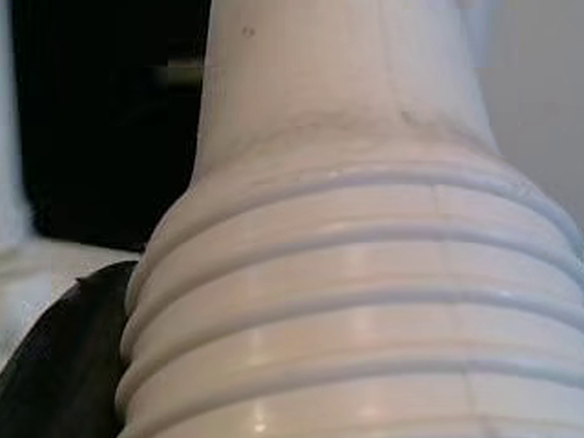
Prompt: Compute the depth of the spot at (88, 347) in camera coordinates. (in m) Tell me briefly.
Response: Close to 0.069 meters.

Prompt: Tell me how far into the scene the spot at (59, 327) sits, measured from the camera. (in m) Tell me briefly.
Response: The spot at (59, 327) sits about 0.071 meters away.

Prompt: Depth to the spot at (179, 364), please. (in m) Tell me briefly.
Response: Around 0.061 meters.

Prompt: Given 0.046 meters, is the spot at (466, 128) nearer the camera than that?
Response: no

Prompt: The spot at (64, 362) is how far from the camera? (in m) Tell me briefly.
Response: 0.067 meters from the camera.

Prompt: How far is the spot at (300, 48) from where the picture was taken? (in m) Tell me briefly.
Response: Looks like 0.076 meters.

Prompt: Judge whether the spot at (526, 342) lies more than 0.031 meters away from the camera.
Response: yes

